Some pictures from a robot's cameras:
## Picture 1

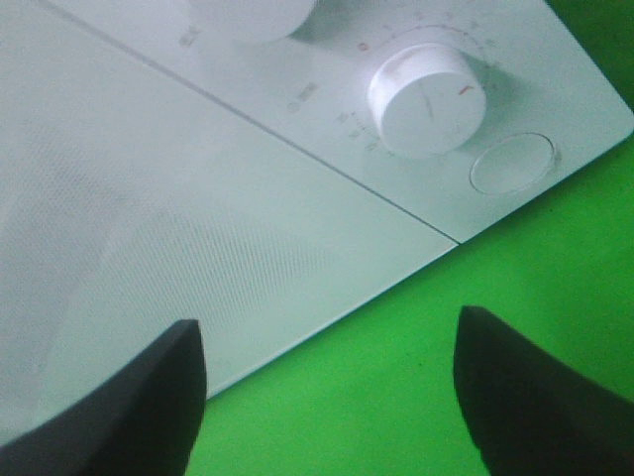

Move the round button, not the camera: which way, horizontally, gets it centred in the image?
left
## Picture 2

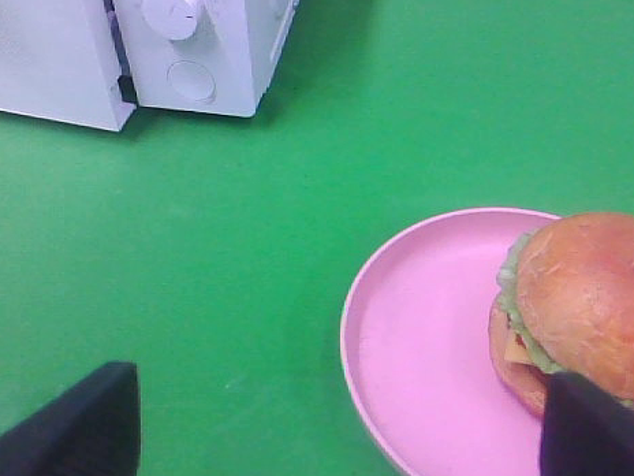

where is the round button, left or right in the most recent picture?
left
